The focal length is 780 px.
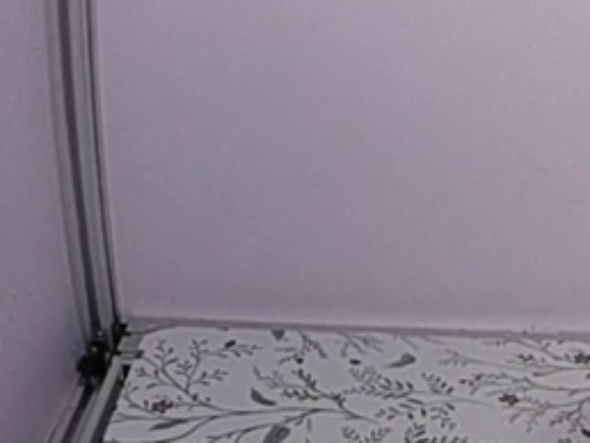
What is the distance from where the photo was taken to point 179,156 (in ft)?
2.058

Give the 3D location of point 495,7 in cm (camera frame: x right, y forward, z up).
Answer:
(14.5, 55.9, 16.3)

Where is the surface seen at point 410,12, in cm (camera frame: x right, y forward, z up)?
(8.3, 56.6, 15.7)

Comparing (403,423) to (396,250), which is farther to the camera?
(396,250)

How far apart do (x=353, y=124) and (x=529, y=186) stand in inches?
5.96

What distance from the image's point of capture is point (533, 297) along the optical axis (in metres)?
0.655

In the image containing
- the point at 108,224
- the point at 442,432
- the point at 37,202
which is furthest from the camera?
the point at 108,224

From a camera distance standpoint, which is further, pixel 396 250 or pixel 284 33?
pixel 396 250

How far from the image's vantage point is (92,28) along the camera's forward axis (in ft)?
1.920

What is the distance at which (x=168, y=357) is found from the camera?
0.615 meters

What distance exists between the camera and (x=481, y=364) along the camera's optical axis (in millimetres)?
603

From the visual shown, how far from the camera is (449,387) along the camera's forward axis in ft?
1.889

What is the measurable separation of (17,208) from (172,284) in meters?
0.182

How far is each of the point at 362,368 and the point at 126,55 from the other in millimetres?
308

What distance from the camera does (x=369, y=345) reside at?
24.64 inches

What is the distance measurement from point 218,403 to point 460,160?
0.874 ft

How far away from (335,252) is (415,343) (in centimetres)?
10.1

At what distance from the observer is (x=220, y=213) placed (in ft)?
2.119

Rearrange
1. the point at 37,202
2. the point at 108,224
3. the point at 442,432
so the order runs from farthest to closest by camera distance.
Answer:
the point at 108,224
the point at 37,202
the point at 442,432

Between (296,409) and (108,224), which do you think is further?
(108,224)

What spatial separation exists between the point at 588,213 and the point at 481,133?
11.8cm

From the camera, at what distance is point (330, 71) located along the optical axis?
0.590 m

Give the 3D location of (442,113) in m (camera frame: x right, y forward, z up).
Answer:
(0.113, 0.597, 0.086)
